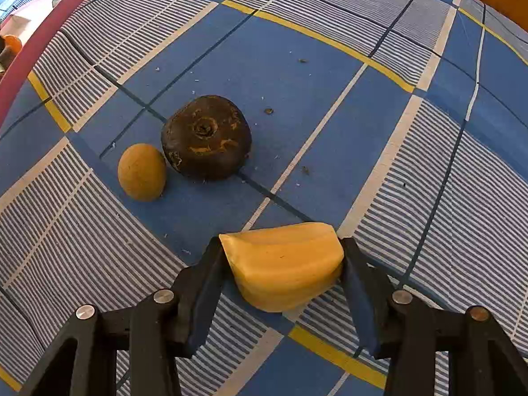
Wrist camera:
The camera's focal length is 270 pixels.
Q1. Could you tell me whether the dark round fruit @ (207,135) would fit into a gap 6 centimeters wide? Write 1 for yes and 0 for no.
A1. 1

Q2. Let me know the depth of the dark round fruit @ (207,135). Use centimetres. Just the number.
A2. 11.8

